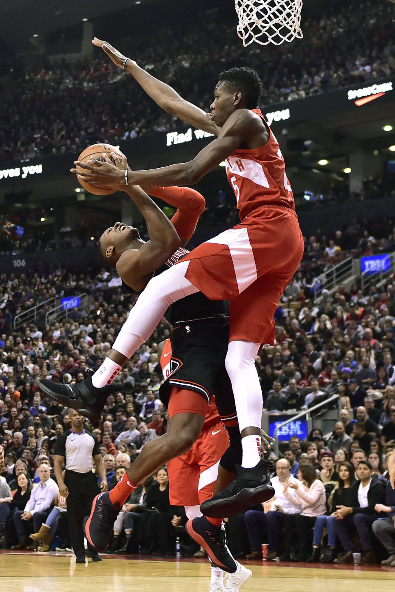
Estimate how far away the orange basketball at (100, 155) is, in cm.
460.9
